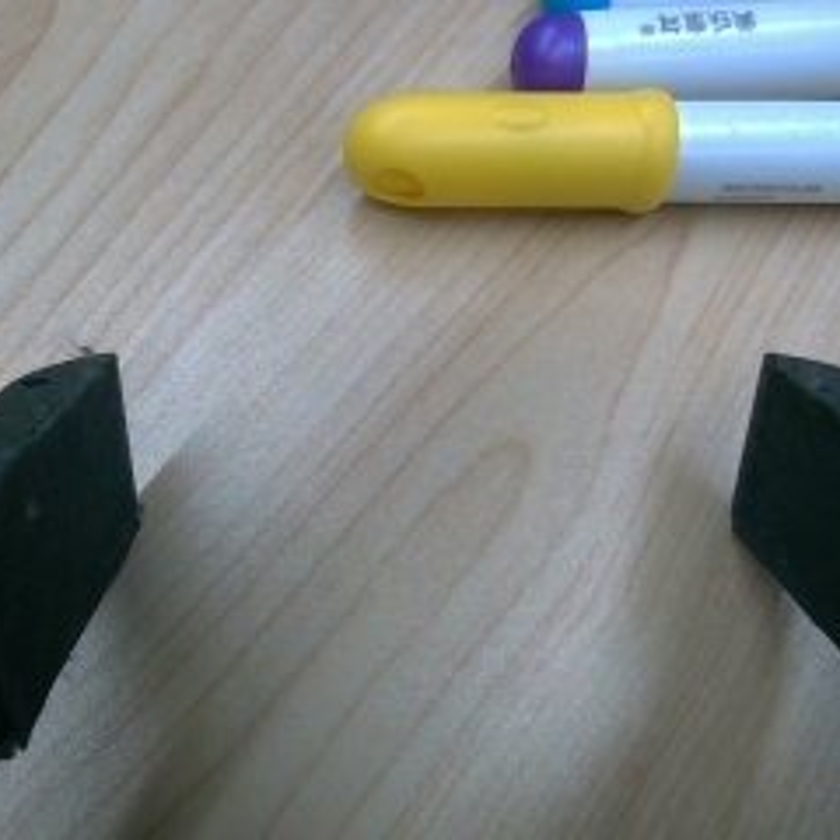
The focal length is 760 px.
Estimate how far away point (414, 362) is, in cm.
10.8
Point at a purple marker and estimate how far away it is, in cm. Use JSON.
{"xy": [764, 47], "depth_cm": 11.6}
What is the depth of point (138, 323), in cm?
11.1
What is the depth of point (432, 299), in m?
0.113
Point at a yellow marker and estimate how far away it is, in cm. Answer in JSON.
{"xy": [446, 148], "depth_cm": 10.6}
